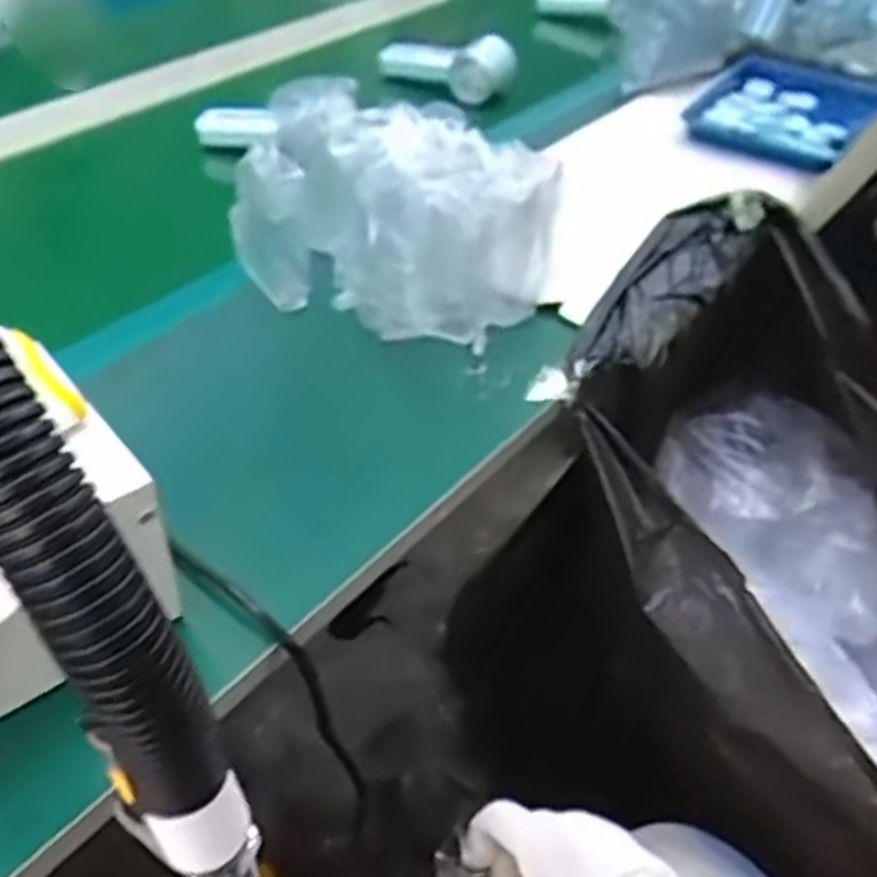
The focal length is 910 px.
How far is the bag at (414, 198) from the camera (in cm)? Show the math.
Endpoints: (234, 176), (546, 267)
Actual size ≈ 24.2 cm
Size in pixels = sqrt((546 - 234)^2 + (267 - 176)^2) = 325 px
Distance from the camera = focal length * actual size / size in pixels = 910 * 24.2 / 325 = 67.8 cm
